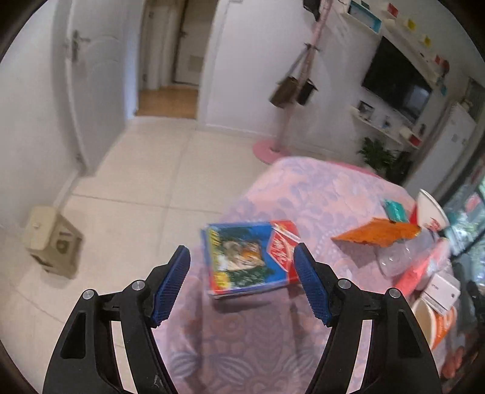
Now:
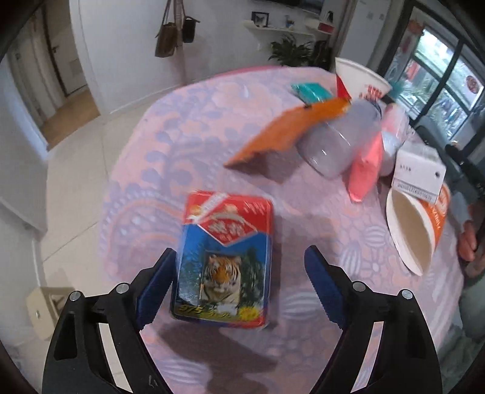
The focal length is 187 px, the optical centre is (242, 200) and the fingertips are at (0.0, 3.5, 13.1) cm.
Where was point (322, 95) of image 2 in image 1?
[401, 215]
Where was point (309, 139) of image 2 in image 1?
[388, 246]
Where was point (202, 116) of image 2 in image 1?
[324, 193]
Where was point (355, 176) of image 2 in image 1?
[402, 281]
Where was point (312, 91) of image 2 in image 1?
[396, 210]
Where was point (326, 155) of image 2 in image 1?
[391, 261]
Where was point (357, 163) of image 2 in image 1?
[407, 273]
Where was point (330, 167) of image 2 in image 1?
[389, 270]
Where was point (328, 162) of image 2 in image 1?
[390, 266]
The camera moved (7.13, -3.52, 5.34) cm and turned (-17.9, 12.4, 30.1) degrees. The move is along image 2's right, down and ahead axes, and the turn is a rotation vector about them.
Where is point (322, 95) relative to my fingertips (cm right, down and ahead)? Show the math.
Same point in image 1: (401, 215)
Lens distortion: too large to triangulate
Depth by eye ≈ 20.6 cm
Right of the camera ≈ 10.8 cm
Down from the camera ≈ -14.1 cm
Offset = (right, down, depth) - fingertips = (10.8, -14.1, 20.6) - (0.0, 3.5, 13.1) = (10.8, -17.6, 7.5) cm
Is that point where the fingertips would close? no
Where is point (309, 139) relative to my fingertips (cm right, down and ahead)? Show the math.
Same point in image 1: (388, 246)
Lens distortion: too large to triangulate
Depth by eye ≈ 16.0 cm
Right of the camera ≈ 6.2 cm
Down from the camera ≈ -5.7 cm
Offset = (right, down, depth) - fingertips = (6.2, -5.7, 16.0) - (0.0, 3.5, 13.1) = (6.2, -9.2, 2.9) cm
Is that point where the fingertips would close? no
